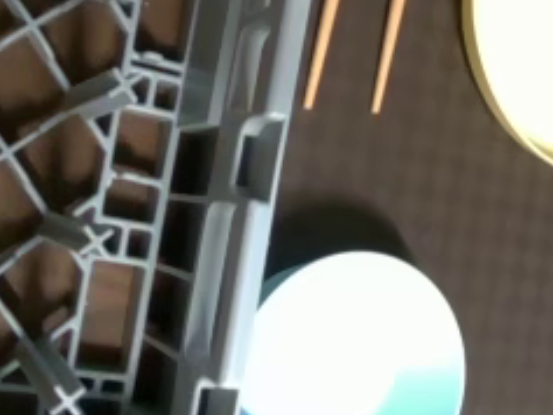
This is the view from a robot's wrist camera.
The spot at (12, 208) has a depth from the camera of 0.312m.
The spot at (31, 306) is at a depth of 0.318m.
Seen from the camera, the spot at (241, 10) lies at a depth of 0.300m.
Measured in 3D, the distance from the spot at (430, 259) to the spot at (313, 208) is 0.076m.
